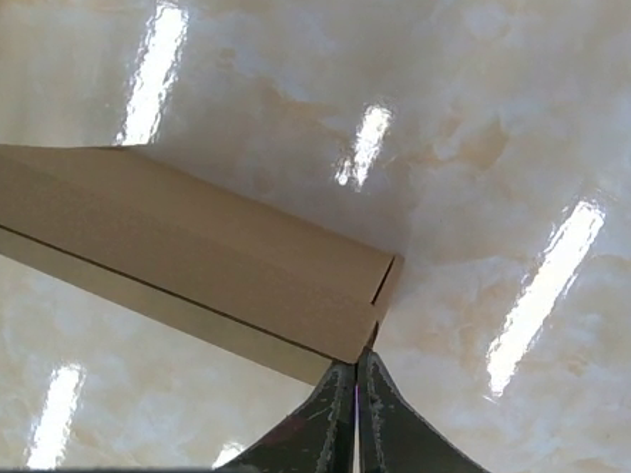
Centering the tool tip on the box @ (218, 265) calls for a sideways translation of 1.5 in to the left.
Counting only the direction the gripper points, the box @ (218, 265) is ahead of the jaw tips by 0.8 in.
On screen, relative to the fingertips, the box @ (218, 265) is higher.
